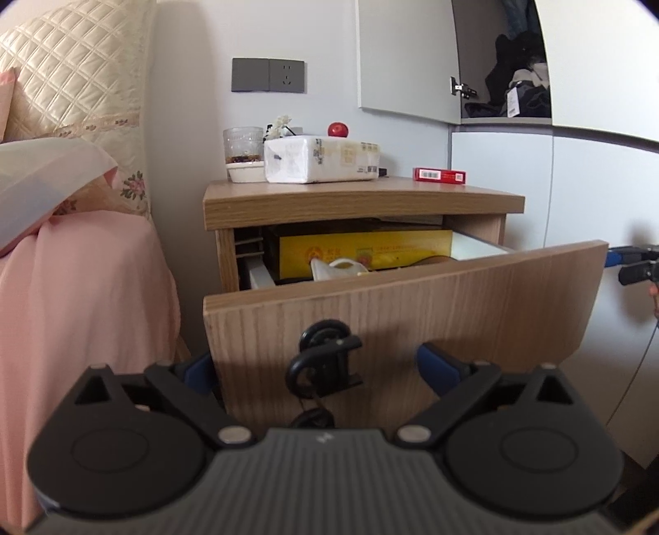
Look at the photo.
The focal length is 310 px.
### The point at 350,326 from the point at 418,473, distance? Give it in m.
0.086

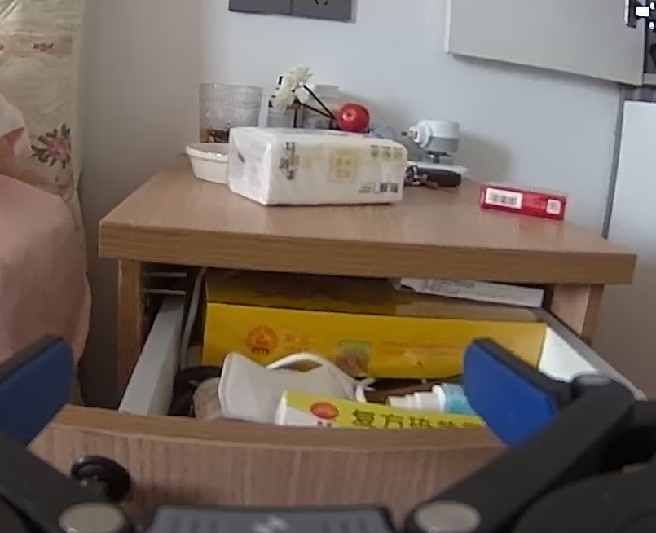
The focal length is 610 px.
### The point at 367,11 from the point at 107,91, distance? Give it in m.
0.382

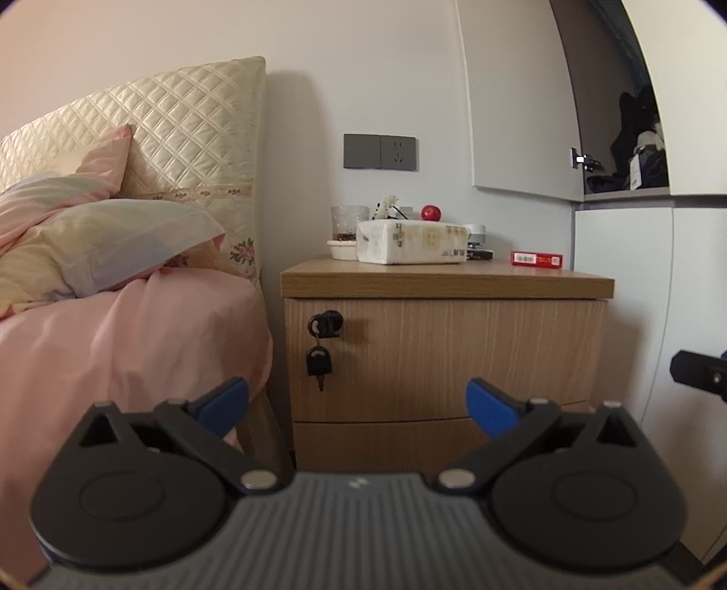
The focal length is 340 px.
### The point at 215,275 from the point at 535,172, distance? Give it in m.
0.786

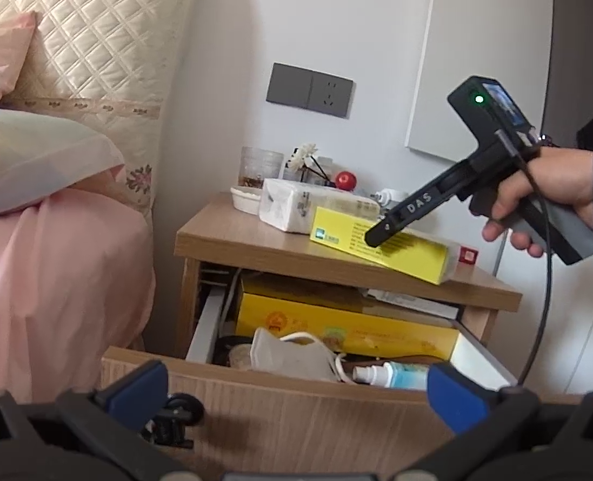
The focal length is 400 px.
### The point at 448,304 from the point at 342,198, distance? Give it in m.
0.199

